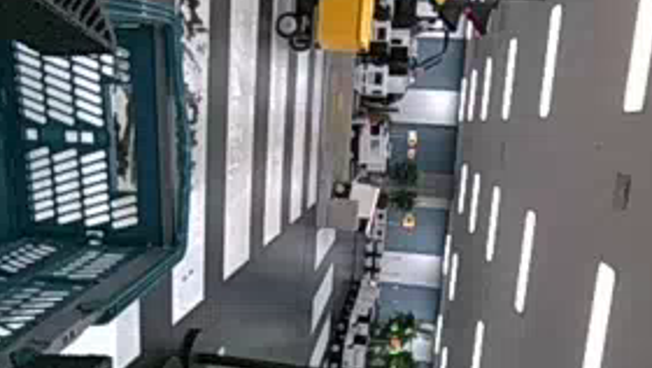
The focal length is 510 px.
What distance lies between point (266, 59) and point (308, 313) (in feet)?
12.493

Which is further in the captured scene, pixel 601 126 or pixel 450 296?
pixel 450 296

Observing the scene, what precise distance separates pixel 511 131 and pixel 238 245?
5.583 m

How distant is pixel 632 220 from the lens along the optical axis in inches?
140.95

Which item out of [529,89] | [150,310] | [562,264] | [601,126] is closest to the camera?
[150,310]

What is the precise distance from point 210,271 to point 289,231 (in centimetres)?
212.3

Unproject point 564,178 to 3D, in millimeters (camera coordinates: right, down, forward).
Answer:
(2374, -53, 5126)

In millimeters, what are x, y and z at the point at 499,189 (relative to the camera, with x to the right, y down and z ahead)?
(2777, 102, 8232)

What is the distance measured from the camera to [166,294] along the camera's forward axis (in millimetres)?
2411

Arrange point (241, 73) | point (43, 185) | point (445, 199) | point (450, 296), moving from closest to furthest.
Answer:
point (43, 185)
point (241, 73)
point (450, 296)
point (445, 199)

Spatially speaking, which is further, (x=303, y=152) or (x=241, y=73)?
(x=303, y=152)

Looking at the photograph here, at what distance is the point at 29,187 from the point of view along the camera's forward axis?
0.422 m

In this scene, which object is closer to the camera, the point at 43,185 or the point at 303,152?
the point at 43,185

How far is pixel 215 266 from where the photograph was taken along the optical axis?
3.057m

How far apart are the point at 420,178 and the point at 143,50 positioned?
13.703 meters

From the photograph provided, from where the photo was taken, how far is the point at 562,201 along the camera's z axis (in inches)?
201.15

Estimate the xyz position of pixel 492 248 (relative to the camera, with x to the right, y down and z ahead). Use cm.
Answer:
(268.3, 104.5, 824.2)

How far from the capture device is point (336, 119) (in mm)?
7262

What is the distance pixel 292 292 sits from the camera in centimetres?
541.1

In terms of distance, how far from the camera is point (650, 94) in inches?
137.99

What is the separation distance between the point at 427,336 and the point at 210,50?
12705 mm

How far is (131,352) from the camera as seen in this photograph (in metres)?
2.107

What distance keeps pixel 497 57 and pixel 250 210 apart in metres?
7.151
